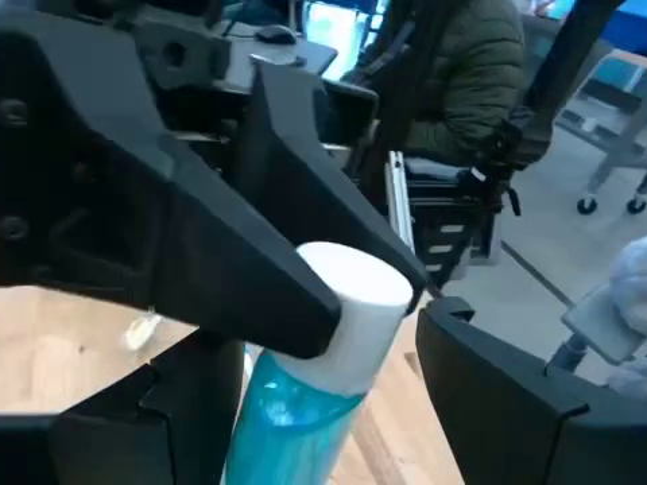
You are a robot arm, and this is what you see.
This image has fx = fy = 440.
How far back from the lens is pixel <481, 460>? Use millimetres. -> Looks like 81 millimeters.
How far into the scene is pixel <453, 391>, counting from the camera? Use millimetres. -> Somewhere near 90 millimeters.
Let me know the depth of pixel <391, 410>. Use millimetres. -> About 385 millimeters.
